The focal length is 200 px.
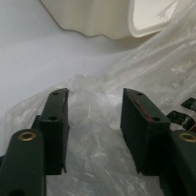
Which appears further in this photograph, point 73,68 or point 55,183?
point 73,68

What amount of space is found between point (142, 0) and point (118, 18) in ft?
0.32

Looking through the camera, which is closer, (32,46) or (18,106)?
(18,106)

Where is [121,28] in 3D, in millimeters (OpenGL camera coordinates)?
(16, 49, -141)

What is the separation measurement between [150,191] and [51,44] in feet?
0.38

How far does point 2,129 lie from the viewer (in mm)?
104

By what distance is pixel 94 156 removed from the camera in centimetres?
8.9

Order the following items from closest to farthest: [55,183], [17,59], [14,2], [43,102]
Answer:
[55,183]
[43,102]
[17,59]
[14,2]

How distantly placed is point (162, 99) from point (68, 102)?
0.05 m

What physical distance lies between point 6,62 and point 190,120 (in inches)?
4.55

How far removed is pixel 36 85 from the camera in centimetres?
12.4

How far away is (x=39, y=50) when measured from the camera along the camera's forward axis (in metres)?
0.14

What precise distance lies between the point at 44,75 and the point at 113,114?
5.6cm

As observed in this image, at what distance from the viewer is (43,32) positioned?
0.497 feet

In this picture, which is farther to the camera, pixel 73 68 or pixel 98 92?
pixel 73 68

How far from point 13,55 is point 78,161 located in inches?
3.52

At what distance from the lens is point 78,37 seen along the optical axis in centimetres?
15.7

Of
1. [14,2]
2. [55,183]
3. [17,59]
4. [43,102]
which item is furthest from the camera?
[14,2]

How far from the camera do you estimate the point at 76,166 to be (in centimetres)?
8.6

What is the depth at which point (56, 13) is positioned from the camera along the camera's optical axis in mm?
151

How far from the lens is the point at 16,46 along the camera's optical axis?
0.451ft

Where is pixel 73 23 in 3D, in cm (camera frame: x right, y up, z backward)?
(-1.9, 5.8, -14.9)

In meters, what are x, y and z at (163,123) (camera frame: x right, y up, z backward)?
(0.023, -0.009, -0.074)
